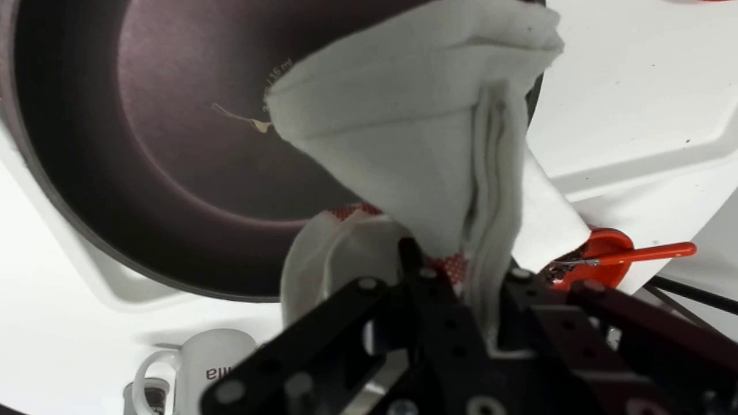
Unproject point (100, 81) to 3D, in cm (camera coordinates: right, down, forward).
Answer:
(-16.4, -7.7, 25.6)

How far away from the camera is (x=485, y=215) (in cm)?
14.1

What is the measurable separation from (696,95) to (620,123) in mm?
83

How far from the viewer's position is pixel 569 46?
1.135 ft

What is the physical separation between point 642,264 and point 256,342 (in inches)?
20.92

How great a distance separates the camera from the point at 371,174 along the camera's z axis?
0.492 feet

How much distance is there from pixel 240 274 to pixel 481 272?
253 millimetres

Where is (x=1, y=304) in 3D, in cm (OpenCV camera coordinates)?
(-30.6, 7.9, 35.0)

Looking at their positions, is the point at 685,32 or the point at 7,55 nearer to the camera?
the point at 7,55

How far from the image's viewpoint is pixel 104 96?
0.859 feet

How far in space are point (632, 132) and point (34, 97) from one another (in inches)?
19.19

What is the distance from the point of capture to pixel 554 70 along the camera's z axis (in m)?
0.357

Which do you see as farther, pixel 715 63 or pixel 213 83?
pixel 715 63

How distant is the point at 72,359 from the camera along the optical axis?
1.348 ft

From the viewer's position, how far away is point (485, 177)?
5.57 inches

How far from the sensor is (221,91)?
0.283m

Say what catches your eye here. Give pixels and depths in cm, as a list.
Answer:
- pan (190, 143): 29.9 cm
- white towel (392, 104): 14.4 cm
